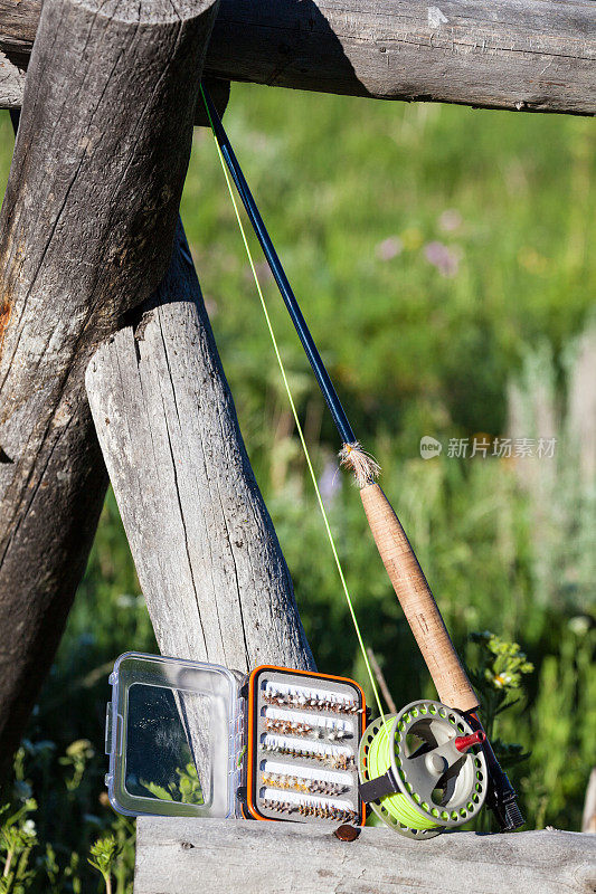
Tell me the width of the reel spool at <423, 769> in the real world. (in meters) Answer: 0.094 meters.
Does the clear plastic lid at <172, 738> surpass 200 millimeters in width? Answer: Nope.
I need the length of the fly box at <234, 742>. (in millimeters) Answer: 197 millimeters.
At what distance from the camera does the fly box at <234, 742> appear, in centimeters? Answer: 115.7 centimeters.
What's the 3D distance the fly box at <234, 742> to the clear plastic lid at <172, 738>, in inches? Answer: 3.0 inches.
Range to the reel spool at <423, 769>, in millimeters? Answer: 1076 millimeters.
